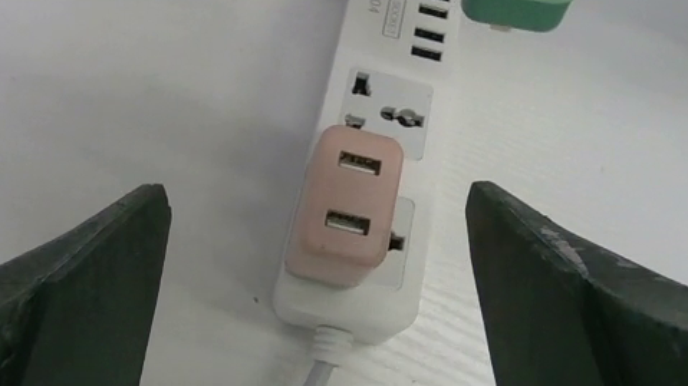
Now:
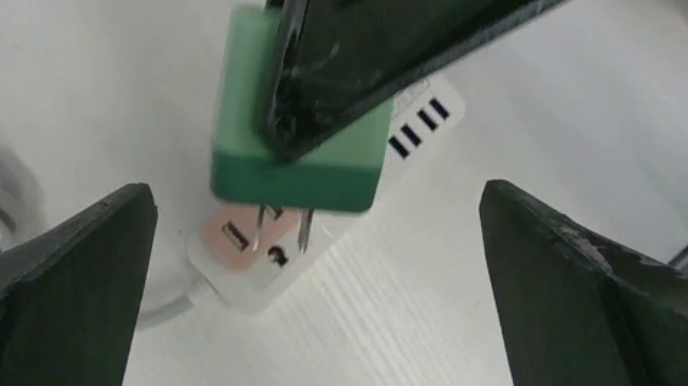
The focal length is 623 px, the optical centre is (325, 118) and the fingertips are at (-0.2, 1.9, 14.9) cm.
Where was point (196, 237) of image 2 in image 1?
[282, 280]
